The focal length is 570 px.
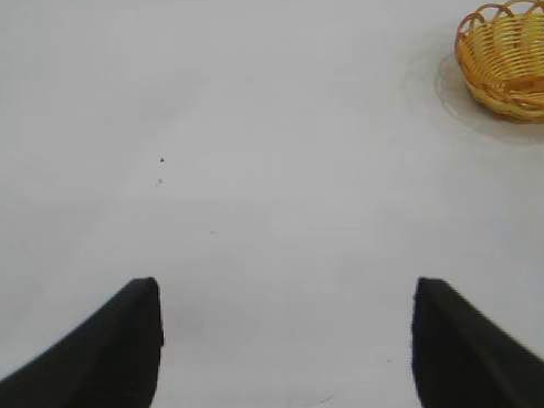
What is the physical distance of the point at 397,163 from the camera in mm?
370

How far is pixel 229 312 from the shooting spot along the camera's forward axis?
31.0 cm

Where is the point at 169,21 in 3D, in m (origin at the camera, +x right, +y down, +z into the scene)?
(-0.081, -0.145, 0.454)

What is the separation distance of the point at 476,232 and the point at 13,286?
0.868ft

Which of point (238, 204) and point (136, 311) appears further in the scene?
point (238, 204)

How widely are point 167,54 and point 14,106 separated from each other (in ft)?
0.369

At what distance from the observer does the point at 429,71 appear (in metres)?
0.423

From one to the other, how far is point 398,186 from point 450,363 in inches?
10.45

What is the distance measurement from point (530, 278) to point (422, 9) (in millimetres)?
252

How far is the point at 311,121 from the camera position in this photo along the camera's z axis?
15.38 inches

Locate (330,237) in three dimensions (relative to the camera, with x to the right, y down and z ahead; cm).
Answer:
(3.4, 2.0, 33.7)

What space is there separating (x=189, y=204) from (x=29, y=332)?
111mm

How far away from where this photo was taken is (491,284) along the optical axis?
321 mm

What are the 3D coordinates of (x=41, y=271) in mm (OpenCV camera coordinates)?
(-128, 37, 323)

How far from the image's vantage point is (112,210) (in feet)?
1.136

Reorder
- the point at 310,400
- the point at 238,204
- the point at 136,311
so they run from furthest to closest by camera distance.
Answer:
the point at 238,204
the point at 310,400
the point at 136,311

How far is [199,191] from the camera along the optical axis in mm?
355

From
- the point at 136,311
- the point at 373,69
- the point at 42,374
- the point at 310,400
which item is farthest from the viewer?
the point at 373,69

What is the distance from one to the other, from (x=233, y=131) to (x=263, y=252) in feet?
0.318

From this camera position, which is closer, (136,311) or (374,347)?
(136,311)

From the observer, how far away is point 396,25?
1.497 feet

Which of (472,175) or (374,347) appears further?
(472,175)

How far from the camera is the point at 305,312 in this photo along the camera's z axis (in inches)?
12.22
